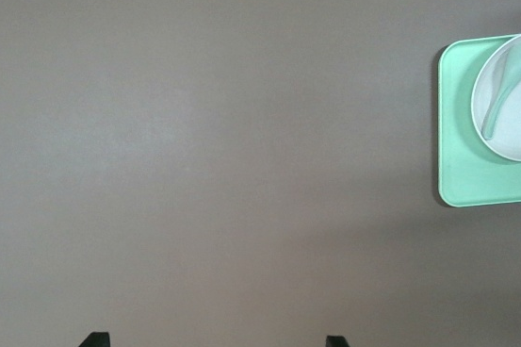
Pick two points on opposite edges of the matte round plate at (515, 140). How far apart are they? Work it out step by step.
Physical size: about 17.5 cm
Edges: (505, 42), (505, 156)
Size in pixels = 156 - 42 = 114 px
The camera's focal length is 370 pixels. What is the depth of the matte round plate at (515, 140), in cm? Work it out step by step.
Distance from the camera = focal length * physical size / size in pixels = 370 * 17.5 / 114 = 56.8 cm
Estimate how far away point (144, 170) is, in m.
0.631
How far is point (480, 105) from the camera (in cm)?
58.4
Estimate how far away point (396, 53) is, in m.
0.586
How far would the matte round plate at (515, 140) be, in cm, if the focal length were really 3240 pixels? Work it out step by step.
Distance from the camera = focal length * physical size / size in pixels = 3240 * 17.5 / 114 = 497.4 cm
